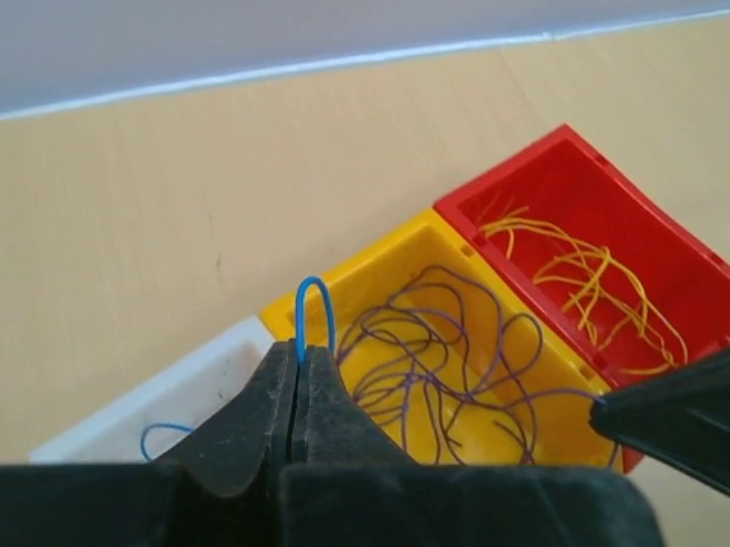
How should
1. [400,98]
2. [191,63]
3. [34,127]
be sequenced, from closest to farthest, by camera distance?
1. [34,127]
2. [191,63]
3. [400,98]

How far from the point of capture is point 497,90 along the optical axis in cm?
51.8

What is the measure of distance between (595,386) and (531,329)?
0.041 meters

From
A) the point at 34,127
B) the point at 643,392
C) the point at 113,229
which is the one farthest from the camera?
the point at 34,127

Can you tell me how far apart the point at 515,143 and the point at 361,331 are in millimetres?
218

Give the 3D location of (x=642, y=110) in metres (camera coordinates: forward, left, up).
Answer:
(0.534, -0.239, 0.141)

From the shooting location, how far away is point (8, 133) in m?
0.417

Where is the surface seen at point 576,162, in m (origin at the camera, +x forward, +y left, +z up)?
(0.393, -0.135, 0.071)

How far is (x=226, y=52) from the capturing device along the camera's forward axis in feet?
1.516

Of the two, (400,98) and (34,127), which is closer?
(34,127)

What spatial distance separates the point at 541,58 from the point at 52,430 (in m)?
0.491

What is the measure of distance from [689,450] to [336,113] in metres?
0.341

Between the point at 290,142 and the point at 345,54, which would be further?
the point at 345,54

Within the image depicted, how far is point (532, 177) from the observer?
0.393m

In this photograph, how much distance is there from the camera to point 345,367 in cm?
36.4

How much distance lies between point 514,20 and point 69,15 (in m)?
0.368

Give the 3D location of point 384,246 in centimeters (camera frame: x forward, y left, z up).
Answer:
(32.6, -1.0, 1.5)

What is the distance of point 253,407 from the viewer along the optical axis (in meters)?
0.099

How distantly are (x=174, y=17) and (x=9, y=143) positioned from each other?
149mm

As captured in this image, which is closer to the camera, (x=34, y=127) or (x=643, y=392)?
(x=643, y=392)

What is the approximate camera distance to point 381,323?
38.1 centimetres

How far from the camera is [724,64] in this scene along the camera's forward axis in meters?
0.583

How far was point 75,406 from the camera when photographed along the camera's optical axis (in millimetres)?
330
